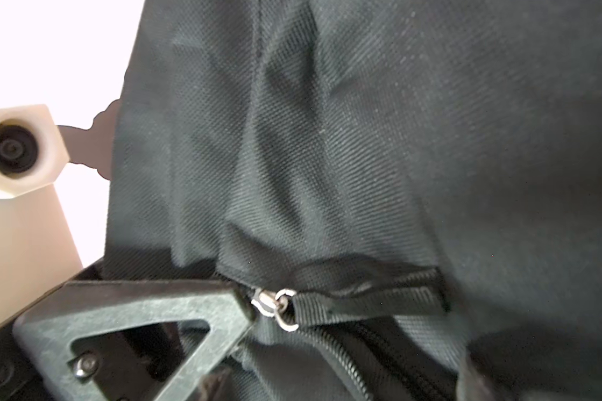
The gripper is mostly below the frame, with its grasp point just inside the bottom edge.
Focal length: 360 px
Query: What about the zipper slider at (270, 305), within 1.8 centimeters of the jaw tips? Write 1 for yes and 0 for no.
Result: 0
